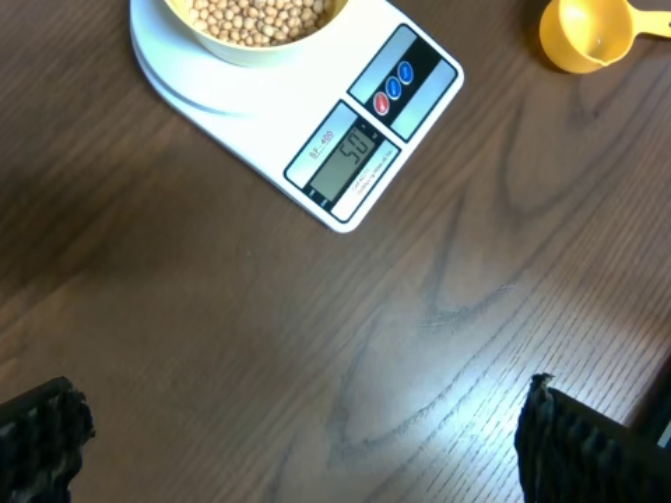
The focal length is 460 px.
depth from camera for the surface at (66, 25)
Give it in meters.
0.312 m
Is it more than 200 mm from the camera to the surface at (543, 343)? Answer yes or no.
yes
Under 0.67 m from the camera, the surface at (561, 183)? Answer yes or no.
yes
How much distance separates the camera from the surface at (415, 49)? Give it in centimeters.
32.3 cm
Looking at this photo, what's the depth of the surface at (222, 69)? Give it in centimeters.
28.5 cm
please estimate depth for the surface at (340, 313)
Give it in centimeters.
31.9 cm
